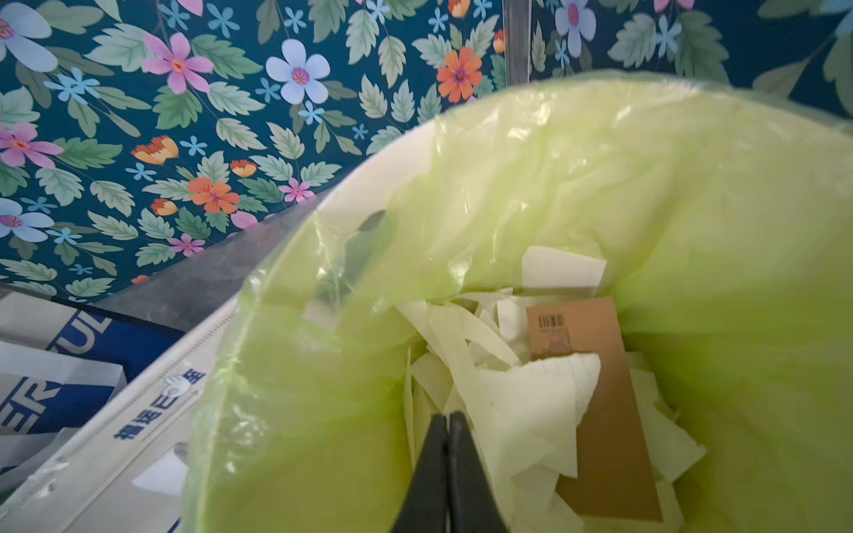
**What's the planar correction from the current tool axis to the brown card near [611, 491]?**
Move 11.8 cm right and 14.1 cm down.

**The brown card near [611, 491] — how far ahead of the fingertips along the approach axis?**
5.8 cm more.

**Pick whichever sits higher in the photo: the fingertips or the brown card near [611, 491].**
In the photo, the fingertips appear higher than the brown card near [611, 491].

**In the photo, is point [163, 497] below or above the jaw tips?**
In the photo, point [163, 497] is below the jaw tips.

